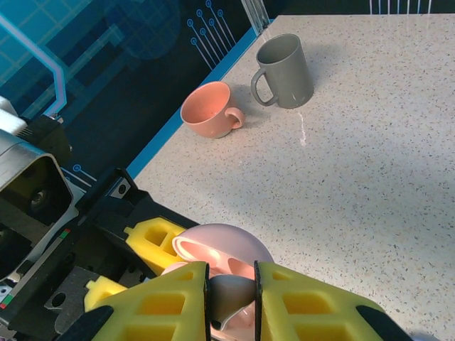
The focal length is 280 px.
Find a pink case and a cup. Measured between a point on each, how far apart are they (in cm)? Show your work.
Pink case: pixel (231, 250), depth ≈ 10.8 cm
Cup: pixel (285, 83), depth ≈ 50.1 cm
Gap across the image ≈ 21.8 cm
Depth gap = 50.1 - 10.8 = 39.3 cm
Distance = sqrt(gap across the image^2 + depth gap^2) = sqrt(21.8^2 + 39.3^2) = 44.9 cm
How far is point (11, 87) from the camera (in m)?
0.513
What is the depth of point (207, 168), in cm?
57.3
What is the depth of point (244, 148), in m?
0.555
